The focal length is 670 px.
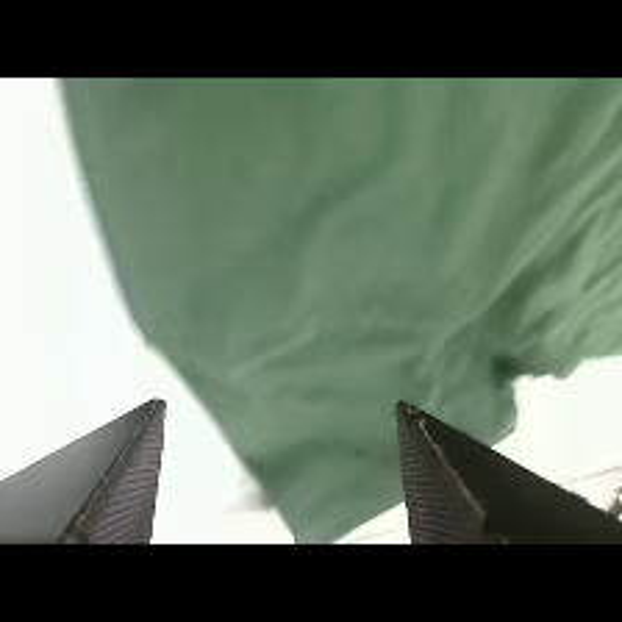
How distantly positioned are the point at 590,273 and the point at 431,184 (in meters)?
0.162

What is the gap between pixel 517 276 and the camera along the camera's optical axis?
1.172 ft

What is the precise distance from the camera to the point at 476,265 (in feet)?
1.092

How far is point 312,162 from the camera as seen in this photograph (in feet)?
0.813

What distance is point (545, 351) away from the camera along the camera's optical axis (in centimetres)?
42.2

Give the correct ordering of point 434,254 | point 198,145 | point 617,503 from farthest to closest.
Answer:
point 617,503 → point 434,254 → point 198,145

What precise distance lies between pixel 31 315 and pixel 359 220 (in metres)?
0.133

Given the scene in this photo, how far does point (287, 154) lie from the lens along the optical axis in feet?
0.789

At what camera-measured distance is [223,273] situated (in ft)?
0.839

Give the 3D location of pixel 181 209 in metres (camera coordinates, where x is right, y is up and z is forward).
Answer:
(-0.037, 0.039, 0.231)

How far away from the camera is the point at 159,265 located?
0.239m

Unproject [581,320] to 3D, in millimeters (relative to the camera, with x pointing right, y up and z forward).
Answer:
(185, 1, 423)

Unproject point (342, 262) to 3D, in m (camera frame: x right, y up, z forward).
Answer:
(0.023, 0.025, 0.284)

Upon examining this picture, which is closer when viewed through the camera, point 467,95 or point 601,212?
point 467,95

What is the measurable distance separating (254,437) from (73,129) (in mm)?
176

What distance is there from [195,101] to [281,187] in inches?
1.90

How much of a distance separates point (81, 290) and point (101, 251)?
0.016 metres

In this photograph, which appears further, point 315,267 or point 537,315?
point 537,315

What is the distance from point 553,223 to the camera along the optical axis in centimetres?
34.6

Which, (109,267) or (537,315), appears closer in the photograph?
(109,267)

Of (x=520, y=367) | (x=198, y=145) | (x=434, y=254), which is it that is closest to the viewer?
(x=198, y=145)

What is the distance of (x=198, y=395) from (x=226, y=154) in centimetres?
10.8

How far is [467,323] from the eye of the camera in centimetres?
36.0
